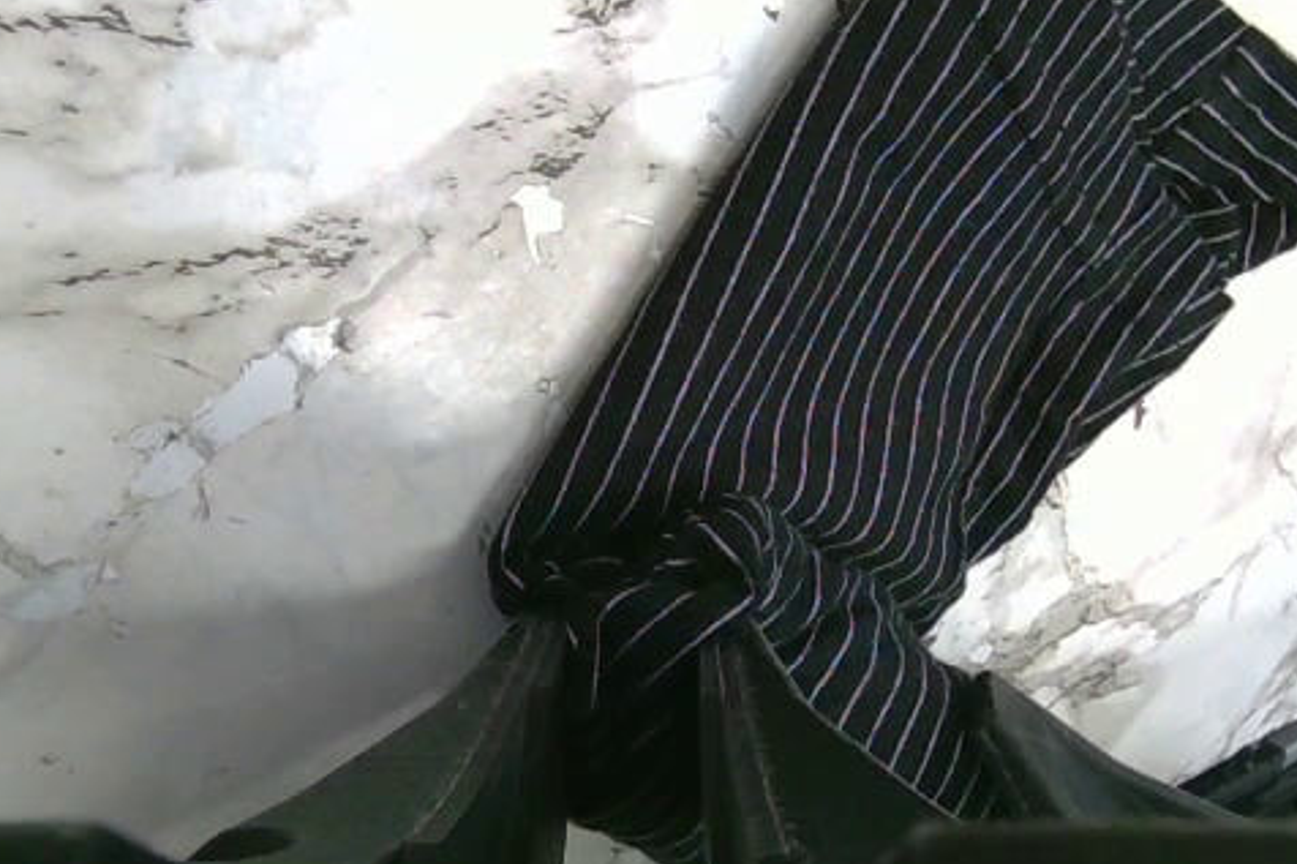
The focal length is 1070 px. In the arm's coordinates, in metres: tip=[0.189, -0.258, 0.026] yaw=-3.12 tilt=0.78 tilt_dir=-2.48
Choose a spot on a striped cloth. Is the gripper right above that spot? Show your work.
Striped cloth: pixel (982, 230)
Going straight down, the gripper lands at: (636, 639)
Offset right in the picture ≈ 0.070 m
Offset up in the picture ≈ 0.047 m
Picture right, in the arm's axes = (cos(yaw), sin(yaw)) = (cos(-3.12), sin(-3.12)) = (-1.000, -0.022)
Picture up, in the arm's axes = (-sin(yaw), cos(yaw)) = (0.022, -1.000)
Move = offset right * picture right + offset up * picture up = 0.070 * (-1.000, -0.022) + 0.047 * (0.022, -1.000) = (-0.069, -0.049) m
Target = tip + move = (0.189, -0.258) + (-0.069, -0.049) = (0.120, -0.307) m
Length of the move = sqrt((-0.069)^2 + (-0.049)^2) = 0.085 m
Lined up (within 0.02 m)? 0.085 >= 0.02, so no
